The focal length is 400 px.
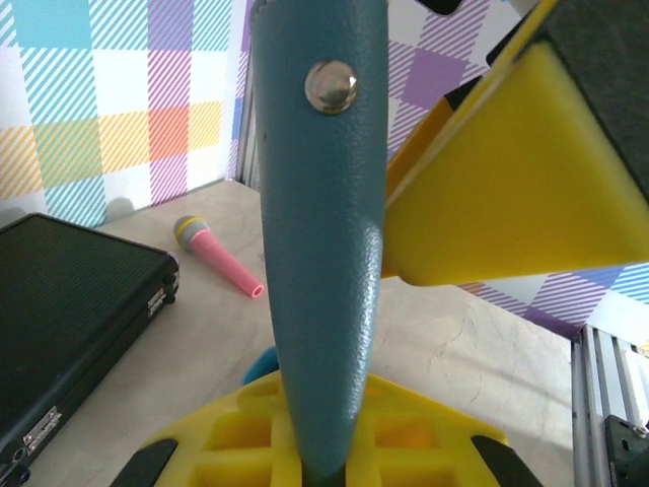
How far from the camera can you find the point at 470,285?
2.501 feet

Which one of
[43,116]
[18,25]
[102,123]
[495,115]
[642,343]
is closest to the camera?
[495,115]

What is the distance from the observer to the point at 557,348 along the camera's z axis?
613mm

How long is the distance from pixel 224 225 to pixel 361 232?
674 millimetres

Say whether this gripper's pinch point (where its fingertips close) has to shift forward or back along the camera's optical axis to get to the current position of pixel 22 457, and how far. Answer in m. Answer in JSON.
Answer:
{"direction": "forward", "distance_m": 0.206}

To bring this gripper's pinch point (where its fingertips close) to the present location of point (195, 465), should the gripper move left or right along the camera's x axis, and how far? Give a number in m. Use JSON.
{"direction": "left", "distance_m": 0.018}

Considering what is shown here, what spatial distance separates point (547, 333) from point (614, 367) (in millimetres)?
100

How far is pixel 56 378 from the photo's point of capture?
32.5 centimetres

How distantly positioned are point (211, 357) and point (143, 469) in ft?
1.392

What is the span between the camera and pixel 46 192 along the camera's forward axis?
0.533 metres

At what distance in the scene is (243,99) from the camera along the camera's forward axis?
0.823 metres

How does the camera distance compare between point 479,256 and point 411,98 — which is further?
point 411,98

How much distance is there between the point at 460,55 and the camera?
24.92 inches

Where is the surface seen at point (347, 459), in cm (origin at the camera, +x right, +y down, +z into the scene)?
(0.4, 3.1, 5.7)

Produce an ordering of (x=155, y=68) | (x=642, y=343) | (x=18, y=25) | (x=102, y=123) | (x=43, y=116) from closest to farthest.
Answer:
(x=18, y=25) < (x=43, y=116) < (x=102, y=123) < (x=155, y=68) < (x=642, y=343)

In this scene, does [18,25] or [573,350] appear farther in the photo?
[573,350]

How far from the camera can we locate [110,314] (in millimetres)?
392

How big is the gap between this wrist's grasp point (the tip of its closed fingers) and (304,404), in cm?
3.5

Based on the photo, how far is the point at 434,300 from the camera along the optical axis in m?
0.651

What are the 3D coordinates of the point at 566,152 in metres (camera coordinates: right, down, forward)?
(0.032, -0.012, 0.051)

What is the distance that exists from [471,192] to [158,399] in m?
0.418

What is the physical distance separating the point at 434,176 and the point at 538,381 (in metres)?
0.589

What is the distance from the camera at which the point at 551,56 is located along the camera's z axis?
0.049m

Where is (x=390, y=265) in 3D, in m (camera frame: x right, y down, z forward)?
(0.013, 0.004, 0.074)

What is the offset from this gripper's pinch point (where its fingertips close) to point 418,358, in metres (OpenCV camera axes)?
(0.132, 0.116, 0.436)

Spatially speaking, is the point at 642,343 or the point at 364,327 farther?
the point at 642,343

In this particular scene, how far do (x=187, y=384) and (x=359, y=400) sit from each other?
406 millimetres
